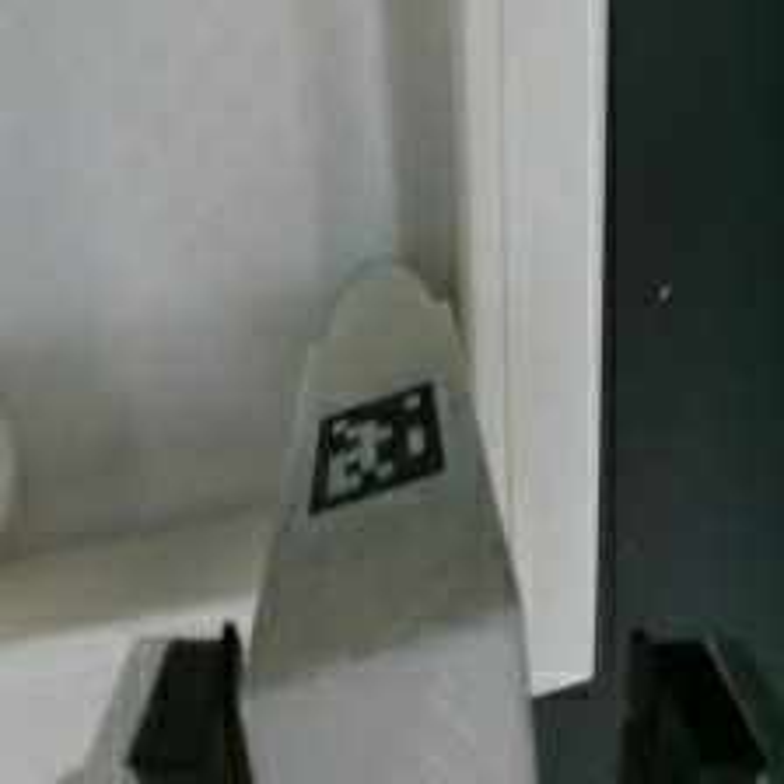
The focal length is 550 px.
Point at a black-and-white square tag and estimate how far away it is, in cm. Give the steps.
Location: (383, 446)
Edges: (316, 467), (439, 426)
Size in pixels = sqrt((439 - 316)^2 + (467 - 426)^2) = 130 px
Physical size: about 2.0 cm
Distance from the camera = focal length * physical size / size in pixels = 550 * 2.0 / 130 = 8.5 cm
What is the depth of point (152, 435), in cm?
14.4
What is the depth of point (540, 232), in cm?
11.3
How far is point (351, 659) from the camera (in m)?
0.06
